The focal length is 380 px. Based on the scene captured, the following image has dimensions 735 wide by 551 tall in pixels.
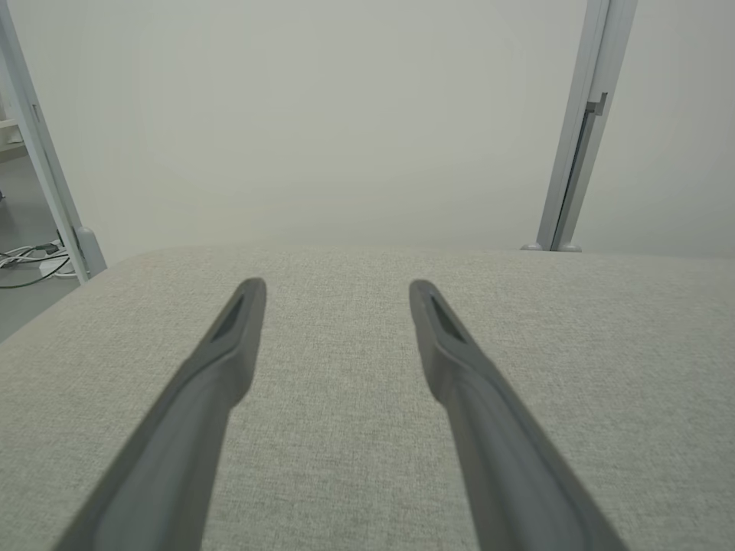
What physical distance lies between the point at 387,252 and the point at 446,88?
0.342 meters

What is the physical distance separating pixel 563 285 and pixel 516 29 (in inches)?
16.82

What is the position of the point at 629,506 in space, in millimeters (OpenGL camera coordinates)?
(124, -110, -181)

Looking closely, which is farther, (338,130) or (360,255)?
(338,130)

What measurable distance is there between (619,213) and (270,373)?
0.688m

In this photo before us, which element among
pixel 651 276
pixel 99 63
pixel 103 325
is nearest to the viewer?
pixel 103 325

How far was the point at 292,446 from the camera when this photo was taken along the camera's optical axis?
210 millimetres

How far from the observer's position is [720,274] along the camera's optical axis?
0.377 m

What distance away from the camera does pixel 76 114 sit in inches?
26.76

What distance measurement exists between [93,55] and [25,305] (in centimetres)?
79.4

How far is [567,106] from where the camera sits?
1.956ft

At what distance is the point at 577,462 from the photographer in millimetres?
199

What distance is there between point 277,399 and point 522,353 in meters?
0.170

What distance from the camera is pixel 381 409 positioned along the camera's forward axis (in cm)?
22.9

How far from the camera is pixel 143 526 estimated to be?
51 millimetres

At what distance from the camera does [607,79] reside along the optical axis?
22.65 inches

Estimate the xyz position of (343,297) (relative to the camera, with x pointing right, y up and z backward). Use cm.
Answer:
(-2.2, -2.0, -33.8)

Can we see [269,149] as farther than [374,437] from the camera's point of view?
Yes

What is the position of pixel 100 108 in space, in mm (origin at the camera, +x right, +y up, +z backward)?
(-509, 320, -669)

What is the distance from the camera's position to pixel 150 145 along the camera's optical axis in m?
0.697

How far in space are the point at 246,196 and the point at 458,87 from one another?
434 mm

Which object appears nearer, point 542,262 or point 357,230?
point 542,262

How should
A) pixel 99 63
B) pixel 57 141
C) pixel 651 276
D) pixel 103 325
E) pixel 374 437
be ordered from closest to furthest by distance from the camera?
pixel 374 437 → pixel 103 325 → pixel 651 276 → pixel 99 63 → pixel 57 141
